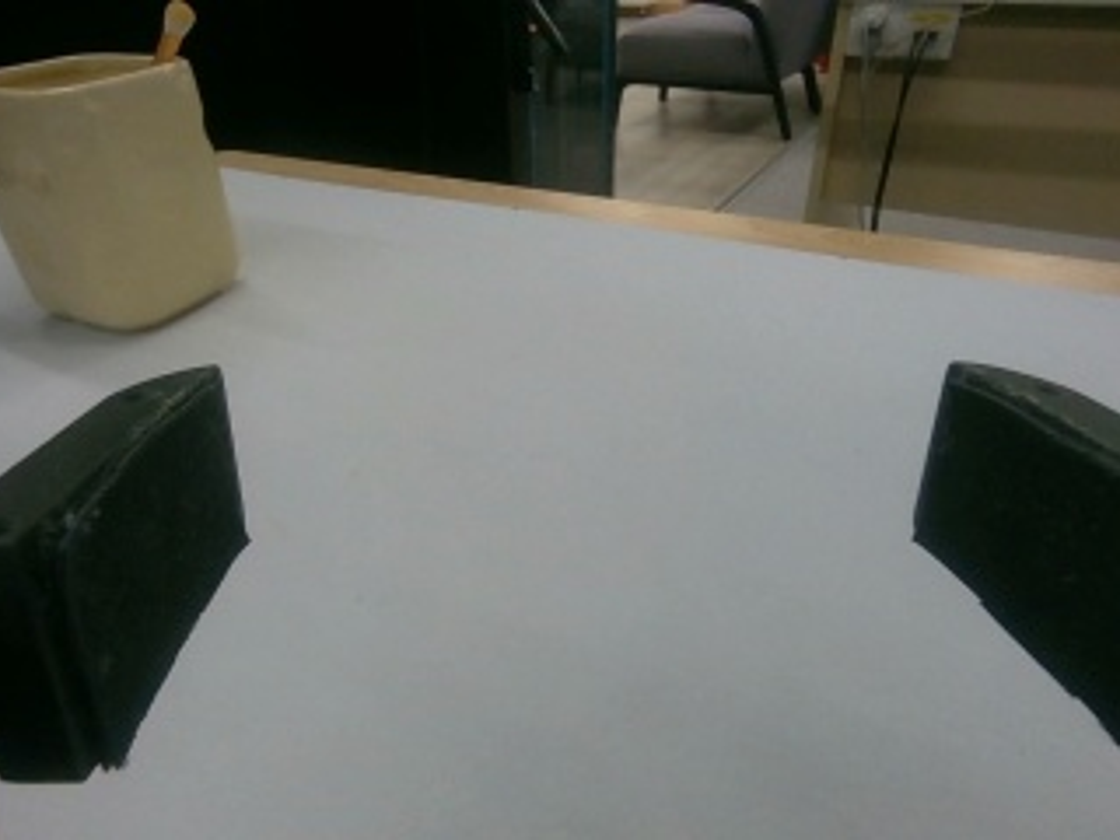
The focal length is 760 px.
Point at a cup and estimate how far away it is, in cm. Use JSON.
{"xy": [78, 127], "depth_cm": 30.9}
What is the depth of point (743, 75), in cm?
312.1
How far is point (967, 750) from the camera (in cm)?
16.7
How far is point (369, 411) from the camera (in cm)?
30.1
